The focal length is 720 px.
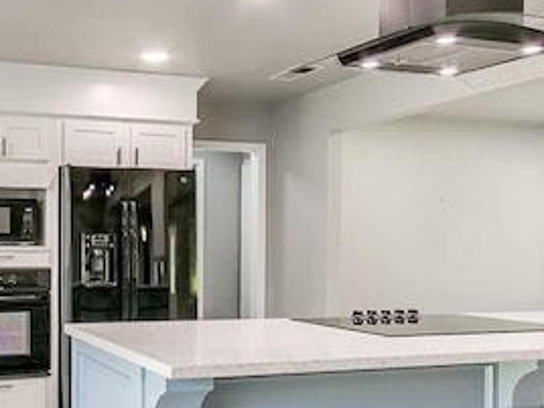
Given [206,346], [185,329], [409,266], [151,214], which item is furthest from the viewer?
[409,266]

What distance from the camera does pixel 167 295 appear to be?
4.94m

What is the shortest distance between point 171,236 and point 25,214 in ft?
3.39

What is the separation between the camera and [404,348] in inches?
85.1

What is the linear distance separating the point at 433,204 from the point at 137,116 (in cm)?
353

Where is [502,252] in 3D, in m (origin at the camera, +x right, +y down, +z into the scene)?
(2.29, 0.52, 7.92)

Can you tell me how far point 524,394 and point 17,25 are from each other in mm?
3084

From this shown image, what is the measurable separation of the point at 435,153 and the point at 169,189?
345 centimetres

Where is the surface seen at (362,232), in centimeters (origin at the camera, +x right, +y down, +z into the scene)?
(82, 28, 711)

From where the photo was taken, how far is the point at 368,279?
23.3 feet

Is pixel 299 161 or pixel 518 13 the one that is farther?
pixel 299 161

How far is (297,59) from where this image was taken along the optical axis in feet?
16.6

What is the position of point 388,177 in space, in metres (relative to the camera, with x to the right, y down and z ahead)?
(1.08, -0.24, 7.27)

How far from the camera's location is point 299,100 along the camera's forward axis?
6231 millimetres

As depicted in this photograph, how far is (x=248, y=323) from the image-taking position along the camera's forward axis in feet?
8.86

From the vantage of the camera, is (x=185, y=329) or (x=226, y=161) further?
(x=226, y=161)

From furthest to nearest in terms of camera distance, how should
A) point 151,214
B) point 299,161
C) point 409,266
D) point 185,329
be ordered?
point 409,266 → point 299,161 → point 151,214 → point 185,329

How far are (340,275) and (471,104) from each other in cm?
184

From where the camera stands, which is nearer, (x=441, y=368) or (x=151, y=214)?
(x=441, y=368)

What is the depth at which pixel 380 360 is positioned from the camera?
6.55 feet

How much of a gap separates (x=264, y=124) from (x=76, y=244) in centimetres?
237

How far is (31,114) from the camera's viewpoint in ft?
15.6

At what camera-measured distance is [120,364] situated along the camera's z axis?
83.6 inches
